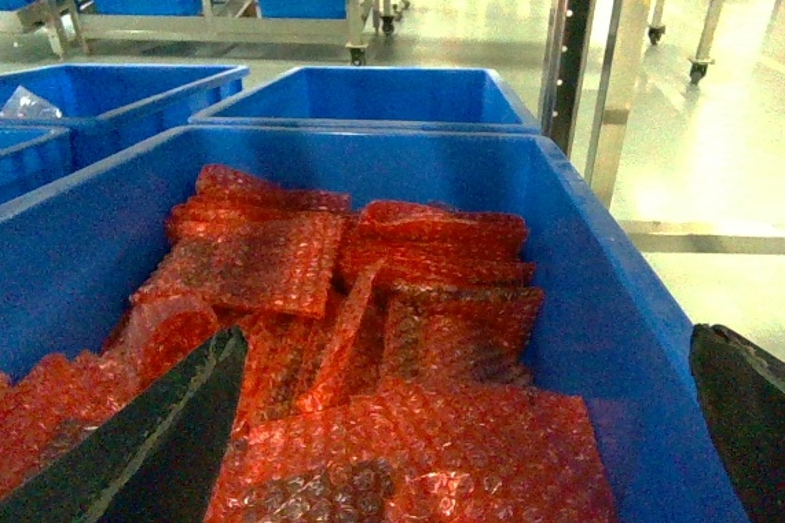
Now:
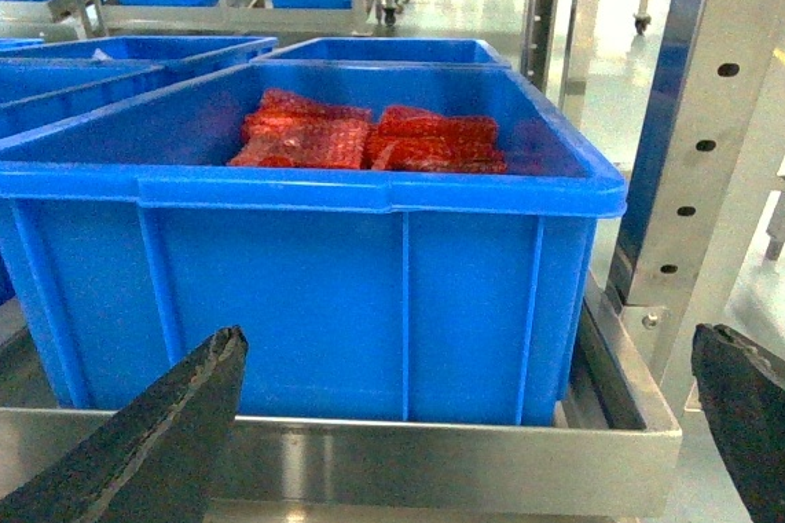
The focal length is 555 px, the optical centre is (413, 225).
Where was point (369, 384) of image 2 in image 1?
out of view
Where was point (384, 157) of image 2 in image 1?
[363, 286]
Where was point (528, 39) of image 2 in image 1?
[552, 76]
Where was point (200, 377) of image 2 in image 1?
on the gripper
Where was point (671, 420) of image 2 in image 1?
out of view
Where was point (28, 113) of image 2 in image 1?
out of view
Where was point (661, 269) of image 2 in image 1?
out of view
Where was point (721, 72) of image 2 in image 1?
out of view
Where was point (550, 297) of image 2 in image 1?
out of view
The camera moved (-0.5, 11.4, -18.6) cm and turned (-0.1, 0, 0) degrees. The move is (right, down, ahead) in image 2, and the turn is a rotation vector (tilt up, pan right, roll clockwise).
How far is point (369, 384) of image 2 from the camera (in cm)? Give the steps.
In image 1: out of view, so can't triangulate
Estimated depth ≈ 32.1 cm
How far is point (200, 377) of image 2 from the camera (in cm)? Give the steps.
In image 1: it moves with the camera, so can't triangulate
Estimated depth ≈ 8.3 cm
